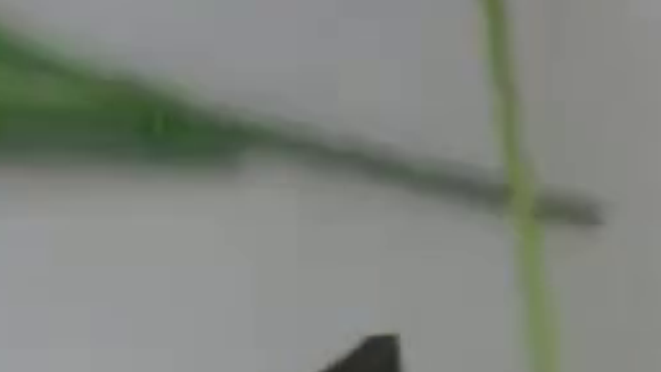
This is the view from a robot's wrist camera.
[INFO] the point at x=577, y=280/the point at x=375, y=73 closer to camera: the point at x=577, y=280
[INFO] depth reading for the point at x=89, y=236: 23.5 centimetres
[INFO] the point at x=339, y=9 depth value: 25.4 centimetres
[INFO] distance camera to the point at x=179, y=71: 25.1 centimetres
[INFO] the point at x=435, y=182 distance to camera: 22.7 centimetres
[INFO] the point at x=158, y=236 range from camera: 23.2 centimetres
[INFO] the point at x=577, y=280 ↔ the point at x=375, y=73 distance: 8.3 centimetres
